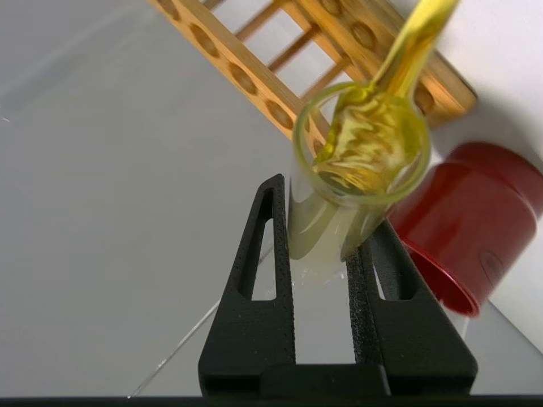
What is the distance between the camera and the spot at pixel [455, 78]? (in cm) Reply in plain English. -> It's roughly 20.4 cm from the lens.
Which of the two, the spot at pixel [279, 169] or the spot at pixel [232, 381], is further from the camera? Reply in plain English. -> Farther: the spot at pixel [279, 169]
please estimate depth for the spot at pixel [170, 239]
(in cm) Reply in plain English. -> The camera is 39.5 cm from the spot at pixel [170, 239].
